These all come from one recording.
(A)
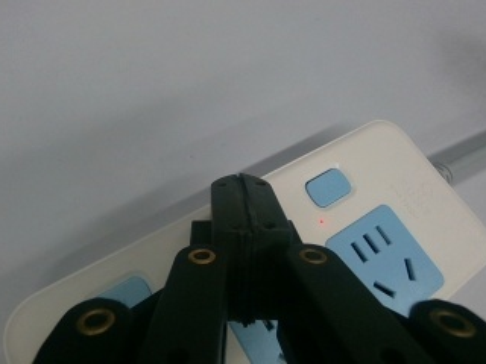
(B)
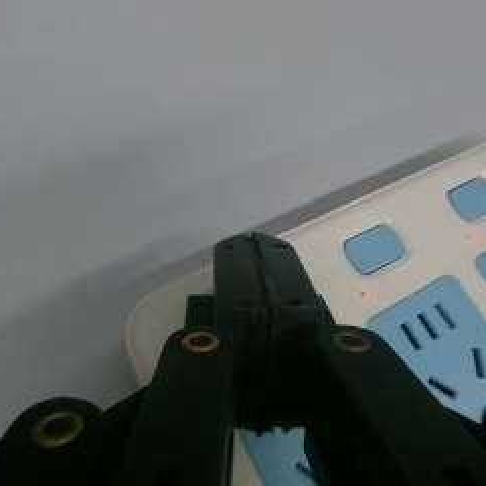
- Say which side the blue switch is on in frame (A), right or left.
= right
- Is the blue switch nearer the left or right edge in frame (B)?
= right
